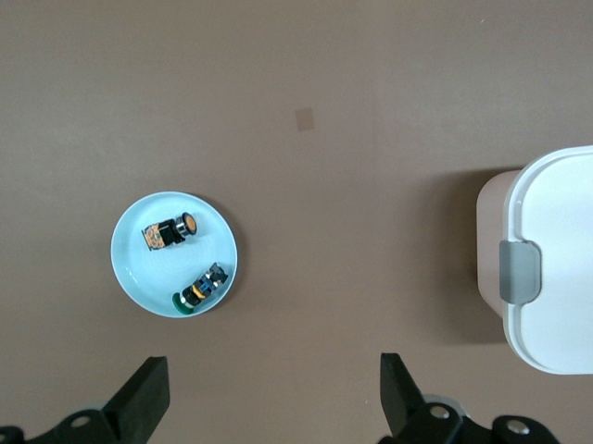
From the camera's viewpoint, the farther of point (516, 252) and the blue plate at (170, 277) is the blue plate at (170, 277).
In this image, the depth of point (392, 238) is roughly 51.2 cm.
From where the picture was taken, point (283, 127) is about 50.0 cm away.
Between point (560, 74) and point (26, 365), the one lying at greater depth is point (26, 365).
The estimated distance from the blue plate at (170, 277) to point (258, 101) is 28.8 cm.
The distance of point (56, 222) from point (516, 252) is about 61.2 cm.
